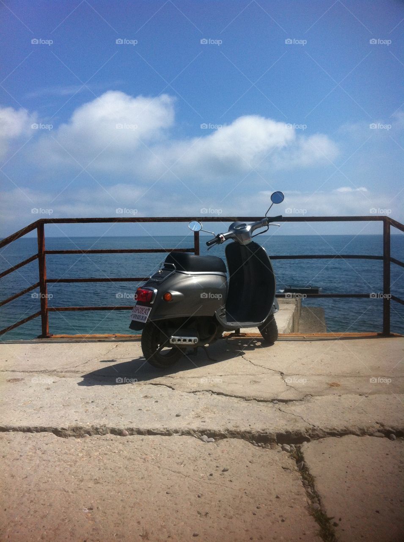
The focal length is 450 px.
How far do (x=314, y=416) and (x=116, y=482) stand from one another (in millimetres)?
1214

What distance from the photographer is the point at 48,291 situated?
3072 centimetres

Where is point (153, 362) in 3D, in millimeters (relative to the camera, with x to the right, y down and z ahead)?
(-385, 728, 3559)

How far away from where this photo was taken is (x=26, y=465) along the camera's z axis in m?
2.18

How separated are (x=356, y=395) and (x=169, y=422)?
4.24 feet

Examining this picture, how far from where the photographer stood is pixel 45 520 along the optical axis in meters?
1.76

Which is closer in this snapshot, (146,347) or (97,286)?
(146,347)

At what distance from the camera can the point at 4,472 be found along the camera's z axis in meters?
2.11

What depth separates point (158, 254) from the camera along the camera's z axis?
190ft

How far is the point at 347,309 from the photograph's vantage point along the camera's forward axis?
25672 mm

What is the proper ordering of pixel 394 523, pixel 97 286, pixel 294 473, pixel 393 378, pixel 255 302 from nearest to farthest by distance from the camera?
1. pixel 394 523
2. pixel 294 473
3. pixel 393 378
4. pixel 255 302
5. pixel 97 286

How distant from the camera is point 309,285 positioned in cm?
3491

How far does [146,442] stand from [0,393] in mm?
1352

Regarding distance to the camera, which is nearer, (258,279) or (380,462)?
(380,462)

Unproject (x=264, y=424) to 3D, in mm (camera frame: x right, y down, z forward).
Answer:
(355, 869, 2523)

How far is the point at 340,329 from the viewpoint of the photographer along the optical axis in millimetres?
19312

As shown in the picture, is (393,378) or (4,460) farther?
(393,378)

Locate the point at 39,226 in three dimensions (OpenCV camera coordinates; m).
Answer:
(-1.82, -0.50, 4.98)

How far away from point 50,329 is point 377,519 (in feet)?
60.1

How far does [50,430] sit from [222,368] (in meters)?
1.55

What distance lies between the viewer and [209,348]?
4375 millimetres

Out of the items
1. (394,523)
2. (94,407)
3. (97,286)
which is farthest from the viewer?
(97,286)

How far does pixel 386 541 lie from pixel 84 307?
154 inches
